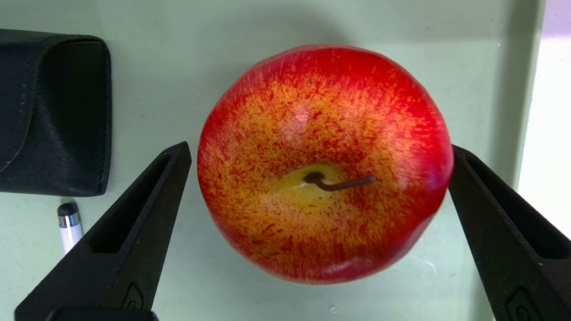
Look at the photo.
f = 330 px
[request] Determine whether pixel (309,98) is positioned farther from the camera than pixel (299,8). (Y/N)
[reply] N
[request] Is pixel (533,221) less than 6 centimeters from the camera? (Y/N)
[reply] N
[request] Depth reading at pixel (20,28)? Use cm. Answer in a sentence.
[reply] It's 14.4 centimeters away.
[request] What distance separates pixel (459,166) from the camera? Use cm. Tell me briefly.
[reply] About 10.5 centimeters from the camera.
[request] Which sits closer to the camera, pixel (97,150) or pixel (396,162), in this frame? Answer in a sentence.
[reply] Pixel (396,162) is in front.
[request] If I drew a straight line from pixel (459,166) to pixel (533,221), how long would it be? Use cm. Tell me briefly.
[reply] Estimated: 2.8 centimeters.
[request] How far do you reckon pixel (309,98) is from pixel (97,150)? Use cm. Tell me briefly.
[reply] 11.4 centimeters
